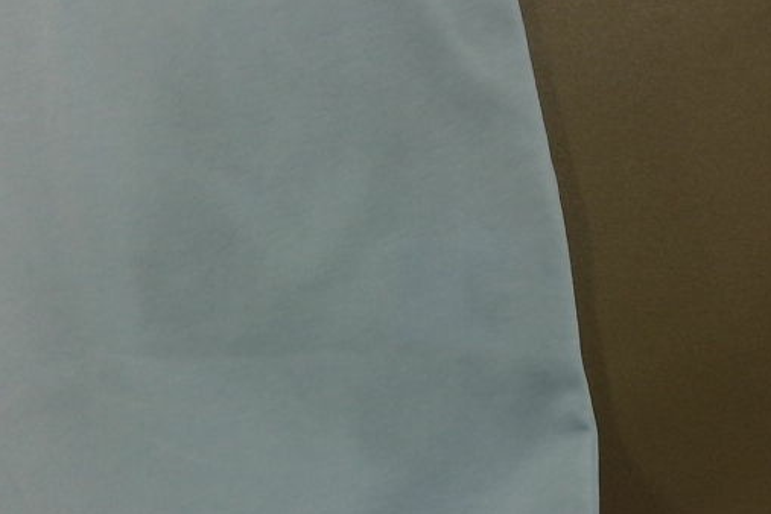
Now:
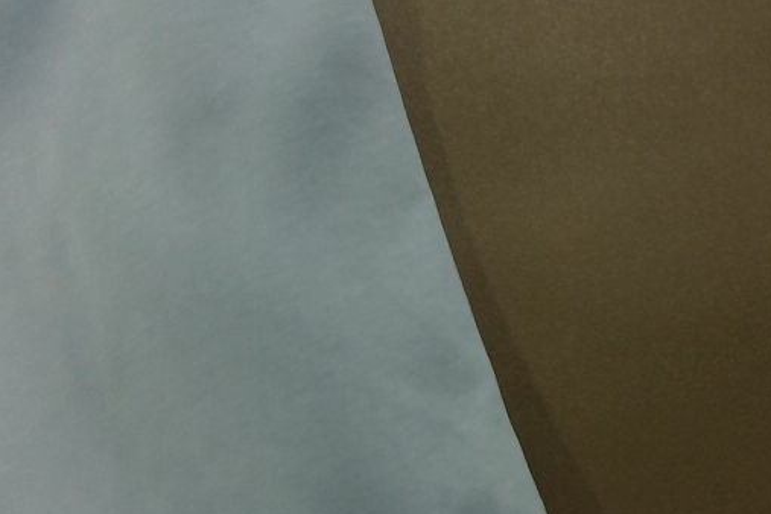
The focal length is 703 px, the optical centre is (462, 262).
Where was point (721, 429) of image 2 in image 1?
out of view
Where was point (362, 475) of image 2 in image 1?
out of view
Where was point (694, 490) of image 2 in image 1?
out of view
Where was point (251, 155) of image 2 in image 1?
out of view
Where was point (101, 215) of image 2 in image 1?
out of view
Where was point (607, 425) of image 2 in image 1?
out of view
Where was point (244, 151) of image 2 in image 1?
out of view
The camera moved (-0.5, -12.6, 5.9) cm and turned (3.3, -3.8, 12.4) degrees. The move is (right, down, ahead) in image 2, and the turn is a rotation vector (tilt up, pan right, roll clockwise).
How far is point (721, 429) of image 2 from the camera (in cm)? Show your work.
Match in image 1: out of view, so can't triangulate
Depth by eye ≈ 15.1 cm
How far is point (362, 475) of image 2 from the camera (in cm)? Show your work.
Match in image 1: out of view, so can't triangulate
Depth by eye ≈ 16.3 cm
